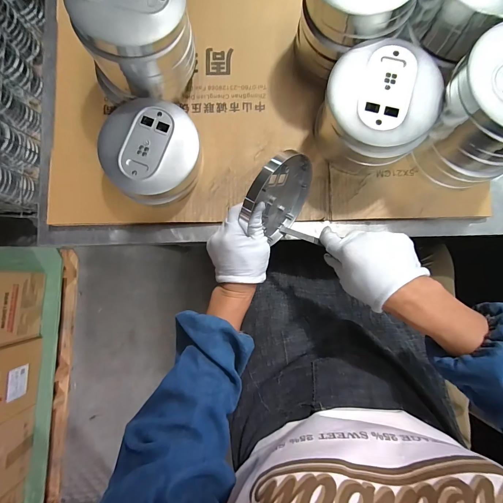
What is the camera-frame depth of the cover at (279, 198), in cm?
39.2
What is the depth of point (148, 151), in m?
0.386
